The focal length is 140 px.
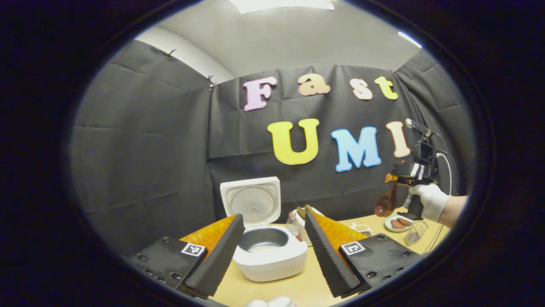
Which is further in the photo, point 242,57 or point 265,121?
point 242,57

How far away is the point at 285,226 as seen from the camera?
89.4cm

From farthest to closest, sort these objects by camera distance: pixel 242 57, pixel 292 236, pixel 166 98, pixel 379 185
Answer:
pixel 242 57 → pixel 379 185 → pixel 166 98 → pixel 292 236

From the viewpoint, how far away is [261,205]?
63.0cm

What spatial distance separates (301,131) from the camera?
3.168 ft

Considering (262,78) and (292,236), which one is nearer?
(292,236)

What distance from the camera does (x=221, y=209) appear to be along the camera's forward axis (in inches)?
40.74

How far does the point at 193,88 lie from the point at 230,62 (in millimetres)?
2074

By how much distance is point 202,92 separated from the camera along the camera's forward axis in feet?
3.539

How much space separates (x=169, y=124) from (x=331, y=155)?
1.196 m

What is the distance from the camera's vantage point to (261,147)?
1.020 meters

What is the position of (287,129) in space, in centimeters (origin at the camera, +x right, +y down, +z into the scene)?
(10.8, -22.4, 97.6)

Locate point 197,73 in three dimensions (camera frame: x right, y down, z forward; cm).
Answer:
(-77.9, -97.8, 99.3)

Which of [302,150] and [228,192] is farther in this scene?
[302,150]

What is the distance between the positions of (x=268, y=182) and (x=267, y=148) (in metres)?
0.455

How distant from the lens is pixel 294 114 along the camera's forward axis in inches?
39.05

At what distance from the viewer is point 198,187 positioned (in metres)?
0.923

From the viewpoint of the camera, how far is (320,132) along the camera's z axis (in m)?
0.935

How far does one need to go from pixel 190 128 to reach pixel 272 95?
0.759m

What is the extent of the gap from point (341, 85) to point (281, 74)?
1.880ft

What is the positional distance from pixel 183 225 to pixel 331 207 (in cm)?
109.8

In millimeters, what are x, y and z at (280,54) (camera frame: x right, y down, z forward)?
(150, -2343, 2012)

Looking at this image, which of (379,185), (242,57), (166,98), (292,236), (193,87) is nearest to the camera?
(292,236)
